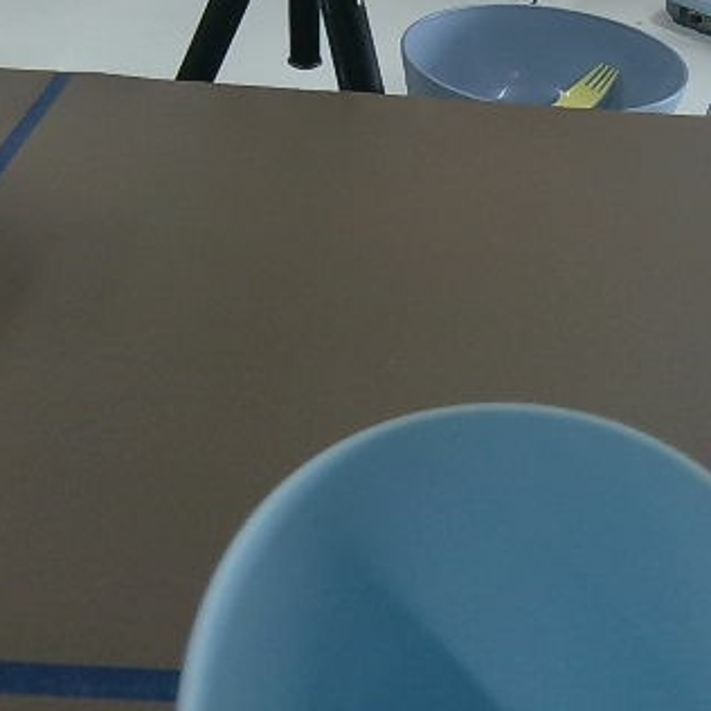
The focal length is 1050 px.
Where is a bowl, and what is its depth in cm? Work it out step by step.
Location: (518, 55)
Endpoints: (401, 45), (684, 66)
Span in pixels = sqrt((684 - 401)**2 + (66 - 45)**2) = 284 px
Actual span ~ 19.5 cm
Distance = focal length * actual span / span in pixels = 1050 * 19.5 / 284 = 72.1 cm
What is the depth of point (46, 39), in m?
0.910
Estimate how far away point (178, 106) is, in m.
0.588
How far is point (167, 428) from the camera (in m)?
0.370
